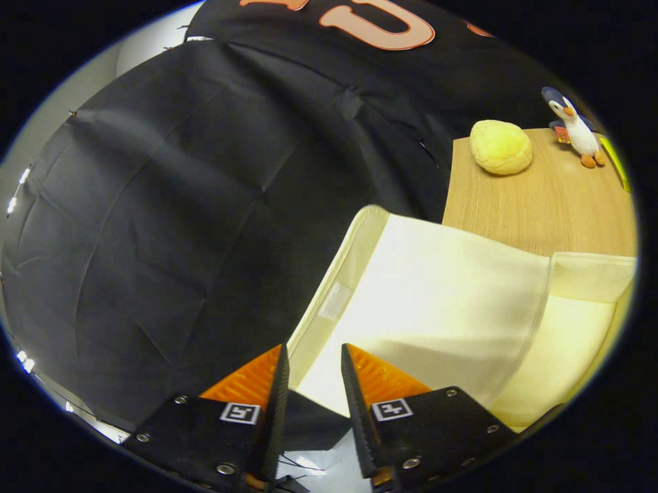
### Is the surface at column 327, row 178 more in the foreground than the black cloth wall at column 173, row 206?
no

